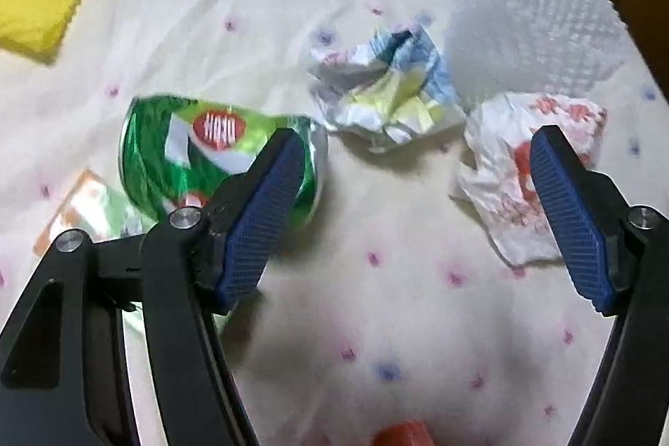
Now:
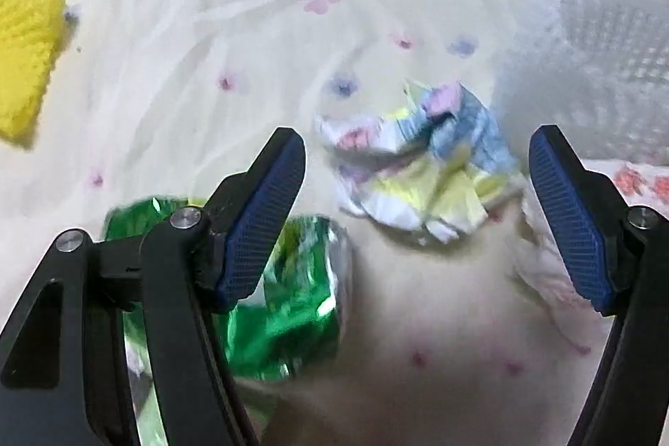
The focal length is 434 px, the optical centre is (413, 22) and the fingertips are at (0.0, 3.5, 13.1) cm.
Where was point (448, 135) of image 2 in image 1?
[407, 52]
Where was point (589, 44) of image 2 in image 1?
out of view
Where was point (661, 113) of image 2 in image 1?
[575, 57]
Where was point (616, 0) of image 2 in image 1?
out of view
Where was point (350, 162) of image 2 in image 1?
[328, 85]
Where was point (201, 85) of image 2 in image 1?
[209, 25]
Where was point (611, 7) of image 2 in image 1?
out of view
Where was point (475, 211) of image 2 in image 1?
[425, 121]
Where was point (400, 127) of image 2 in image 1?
[372, 45]
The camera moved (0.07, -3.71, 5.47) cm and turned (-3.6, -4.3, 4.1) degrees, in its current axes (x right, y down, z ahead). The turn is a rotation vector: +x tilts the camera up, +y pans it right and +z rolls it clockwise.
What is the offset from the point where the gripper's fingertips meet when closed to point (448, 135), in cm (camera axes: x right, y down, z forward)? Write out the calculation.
Same point in image 1: (407, 52)
Lens distortion: small
With the camera's turn undone = (407, 52) rotated by (3.6, 4.3, -4.1) degrees = (441, 24)
Shift in y = 24 - 135 = -111 px
Pixels from centre = 24 - 22 = 2 px
Depth = (focal length * move down - pixels from centre * move ahead) / shift = (434 * (-3.71) - 2 * 5.47) / (-111) = (-1610.14 - 10.94) / (-111) = -1621.08 / (-111) = 14.6 cm
Right of the camera = (x - centre x) * depth / focal length = (448 - 413) * 14.6 / 434 = 1.2 cm
Down from the camera = (y - centre y) * depth / focal length = (135 - 22) * 14.6 / 434 = 3.8 cm
From the fingertips = (right, down, depth) - fingertips = (1.2, 3.8, 14.6) - (0.0, 3.5, 13.1) = (1.2, 0.3, 1.5) cm
Between the fingers? maybe
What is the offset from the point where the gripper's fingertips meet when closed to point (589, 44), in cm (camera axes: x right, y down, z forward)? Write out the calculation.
Same point in image 1: out of view, so can't triangulate
Estimated depth: about 13.4 cm
Right of the camera: about 5.8 cm
Down from the camera: about 0.7 cm
From the fingertips = (right, down, depth) - fingertips = (5.8, 0.7, 13.4) - (0.0, 3.5, 13.1) = (5.8, -2.8, 0.3) cm
Between the fingers? no
